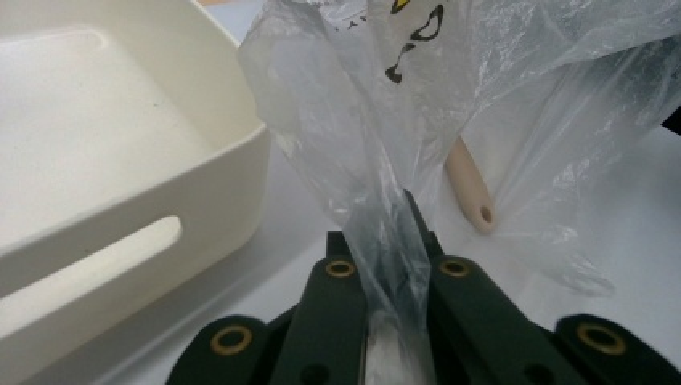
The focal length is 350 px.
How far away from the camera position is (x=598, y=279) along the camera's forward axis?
239 millimetres

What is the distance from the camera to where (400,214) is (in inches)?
3.57

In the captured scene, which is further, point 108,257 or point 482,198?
point 482,198

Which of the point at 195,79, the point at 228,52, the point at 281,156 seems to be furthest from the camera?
the point at 281,156

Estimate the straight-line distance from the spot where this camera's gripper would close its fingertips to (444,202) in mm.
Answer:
152

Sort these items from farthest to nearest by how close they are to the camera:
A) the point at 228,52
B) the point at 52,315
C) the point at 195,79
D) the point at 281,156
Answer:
the point at 281,156
the point at 195,79
the point at 228,52
the point at 52,315

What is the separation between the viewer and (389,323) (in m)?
0.07

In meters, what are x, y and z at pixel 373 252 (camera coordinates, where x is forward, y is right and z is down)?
(0.084, 0.008, 0.014)

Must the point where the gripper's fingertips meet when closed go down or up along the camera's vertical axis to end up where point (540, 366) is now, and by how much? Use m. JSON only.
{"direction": "down", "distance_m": 0.017}

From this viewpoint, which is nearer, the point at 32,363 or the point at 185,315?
the point at 32,363

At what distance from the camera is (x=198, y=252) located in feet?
0.56

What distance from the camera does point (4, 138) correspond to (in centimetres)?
22.2

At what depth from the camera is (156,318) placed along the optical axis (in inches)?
6.94

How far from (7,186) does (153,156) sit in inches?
3.08

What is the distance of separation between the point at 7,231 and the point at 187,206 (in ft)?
0.43

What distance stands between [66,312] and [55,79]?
0.710 ft

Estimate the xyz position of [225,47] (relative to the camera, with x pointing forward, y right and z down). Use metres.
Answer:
(0.178, -0.059, -0.075)

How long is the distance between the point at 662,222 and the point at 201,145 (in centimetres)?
37.3

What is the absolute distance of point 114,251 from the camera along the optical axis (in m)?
0.19

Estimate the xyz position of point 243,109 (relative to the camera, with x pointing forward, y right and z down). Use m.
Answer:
(0.190, -0.053, -0.045)

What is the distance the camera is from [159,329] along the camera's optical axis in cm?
17.3

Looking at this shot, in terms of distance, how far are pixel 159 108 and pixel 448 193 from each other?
8.85 inches

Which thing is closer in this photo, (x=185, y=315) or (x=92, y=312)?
(x=92, y=312)

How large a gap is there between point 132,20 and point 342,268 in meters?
0.29

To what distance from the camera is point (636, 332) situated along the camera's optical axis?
0.22m

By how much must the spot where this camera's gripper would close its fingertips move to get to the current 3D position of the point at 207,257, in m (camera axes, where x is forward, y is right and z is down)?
(0.068, -0.079, 0.026)

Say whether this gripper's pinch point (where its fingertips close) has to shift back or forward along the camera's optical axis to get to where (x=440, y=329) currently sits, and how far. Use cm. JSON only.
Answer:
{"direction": "back", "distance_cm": 4.9}
